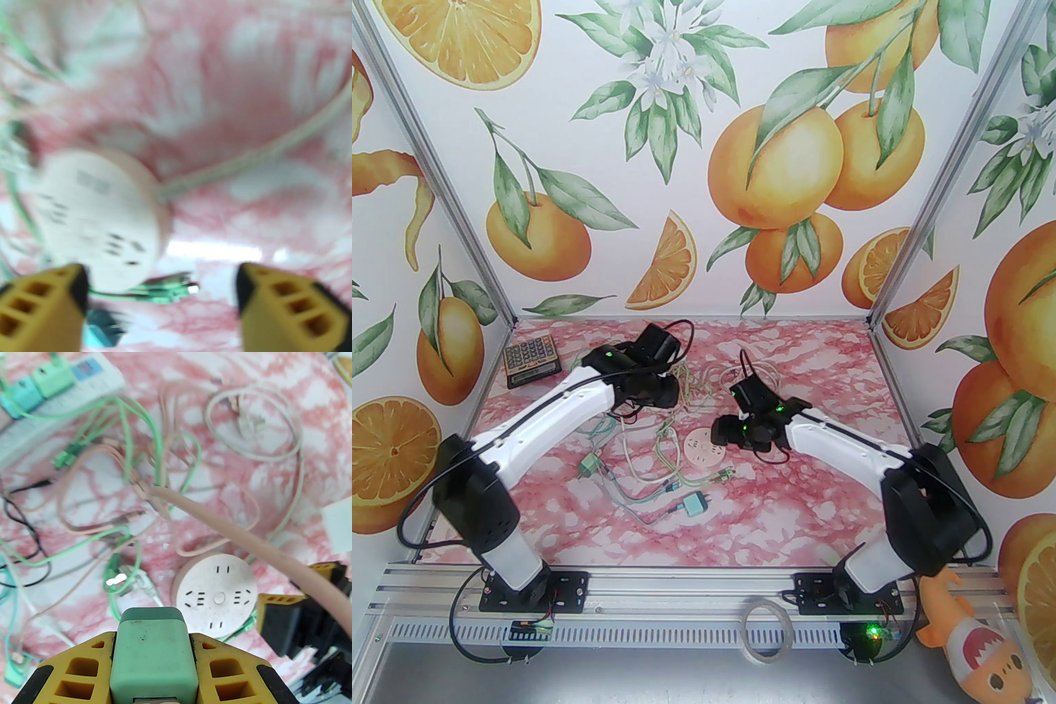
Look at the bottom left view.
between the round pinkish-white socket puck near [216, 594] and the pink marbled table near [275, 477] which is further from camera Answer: the pink marbled table
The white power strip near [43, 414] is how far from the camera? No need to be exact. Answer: Close to 205 millimetres.
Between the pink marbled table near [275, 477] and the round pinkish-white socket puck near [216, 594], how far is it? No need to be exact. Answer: Best guess: 183 millimetres.
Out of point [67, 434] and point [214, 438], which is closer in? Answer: Point [67, 434], it seems.
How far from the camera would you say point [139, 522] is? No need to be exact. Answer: I'd estimate 260 millimetres.
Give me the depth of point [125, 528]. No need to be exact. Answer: Close to 255 millimetres.
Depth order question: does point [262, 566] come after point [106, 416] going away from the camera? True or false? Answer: True.
